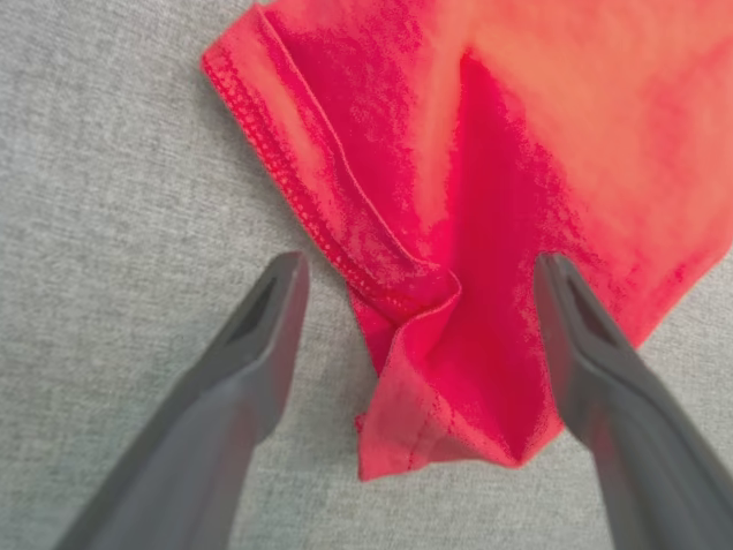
**Question:** what depth is the surface at 548,513 at
Use cm. Reply in plain English.
**Answer:** I'd estimate 17.3 cm.

**Question:** Report the depth value at the surface at 244,143. Use cm. Reply in plain English.
**Answer:** The surface at 244,143 sits about 13.3 cm away.

**Question:** Please compute the straight-line distance between the surface at 548,513 and the surface at 244,143. Use cm. Reply in plain English.
**Answer:** Somewhere around 14.0 cm.

**Question:** What's the distance to the surface at 657,37 from the camera position, in cm? Reply in plain English.
**Answer:** 14.6 cm, roughly.

**Question:** The surface at 377,84 — depth, in cm? Reply in plain English.
**Answer:** Around 12.4 cm.

**Question:** I need to know if the surface at 590,87 is closer than 8 cm to the camera. True or false?
**Answer:** false

